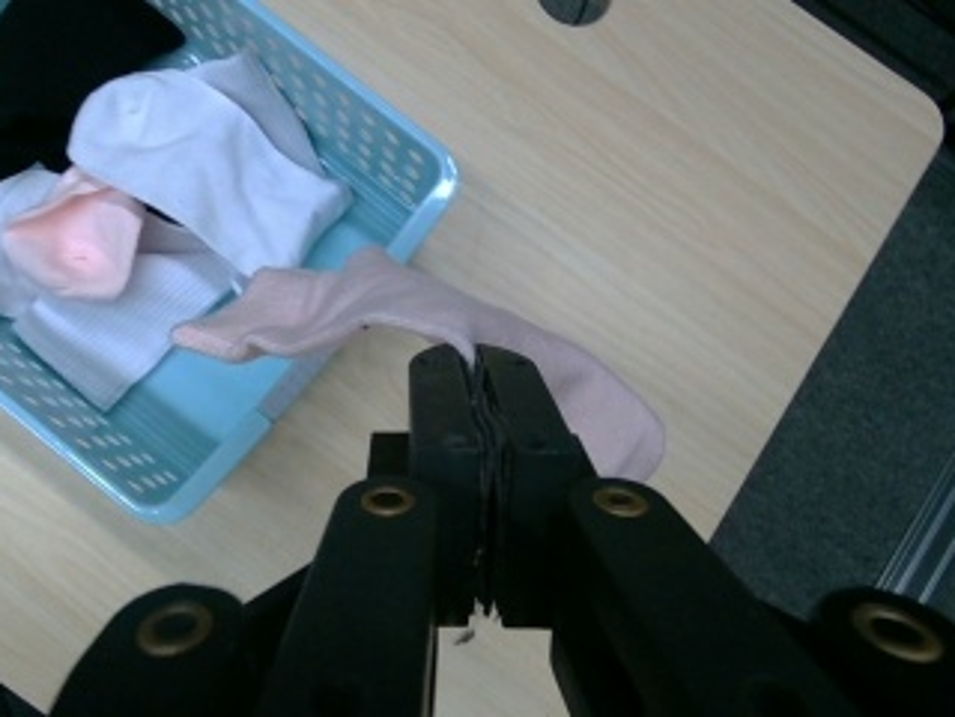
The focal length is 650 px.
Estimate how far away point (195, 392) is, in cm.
35.4
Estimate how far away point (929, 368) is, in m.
1.075
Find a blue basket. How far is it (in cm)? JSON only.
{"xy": [153, 449], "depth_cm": 34.6}
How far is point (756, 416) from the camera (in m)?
0.381
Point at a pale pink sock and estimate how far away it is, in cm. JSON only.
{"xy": [70, 240], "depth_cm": 33.7}
